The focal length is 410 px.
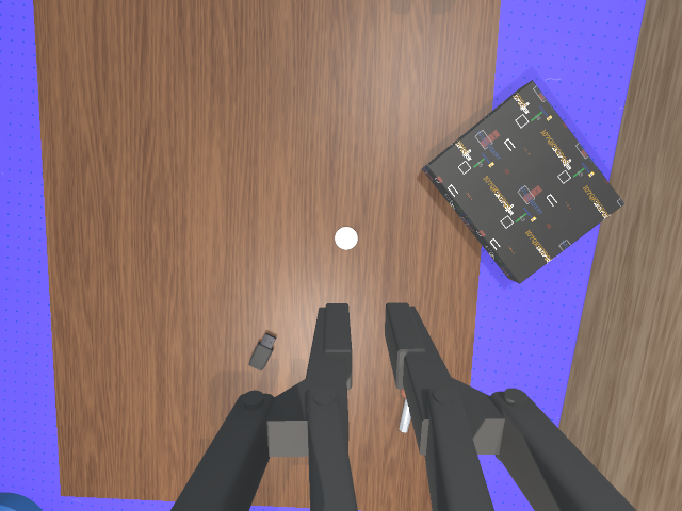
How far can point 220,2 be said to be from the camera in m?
0.373

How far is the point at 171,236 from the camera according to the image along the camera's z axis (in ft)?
1.313

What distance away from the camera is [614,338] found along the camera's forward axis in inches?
29.30

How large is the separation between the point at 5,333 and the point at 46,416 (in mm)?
97

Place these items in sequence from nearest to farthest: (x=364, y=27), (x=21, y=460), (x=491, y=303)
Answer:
(x=364, y=27), (x=491, y=303), (x=21, y=460)

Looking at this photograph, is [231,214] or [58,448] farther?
[58,448]

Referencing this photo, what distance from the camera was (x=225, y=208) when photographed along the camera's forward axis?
1.299ft

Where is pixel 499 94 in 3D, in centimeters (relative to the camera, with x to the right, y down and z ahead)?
(14.7, -15.1, 38.1)

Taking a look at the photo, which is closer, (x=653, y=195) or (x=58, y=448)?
(x=58, y=448)

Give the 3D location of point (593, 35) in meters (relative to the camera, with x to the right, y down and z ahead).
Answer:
(0.230, -0.201, 0.374)

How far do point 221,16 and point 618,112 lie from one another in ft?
1.248

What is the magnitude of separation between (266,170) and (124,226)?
153 millimetres

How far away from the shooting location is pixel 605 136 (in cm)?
38.5

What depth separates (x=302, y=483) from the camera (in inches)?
16.99

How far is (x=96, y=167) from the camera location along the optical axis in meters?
0.392

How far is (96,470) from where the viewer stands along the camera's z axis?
43.2 cm

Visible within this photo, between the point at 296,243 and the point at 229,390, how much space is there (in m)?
0.169
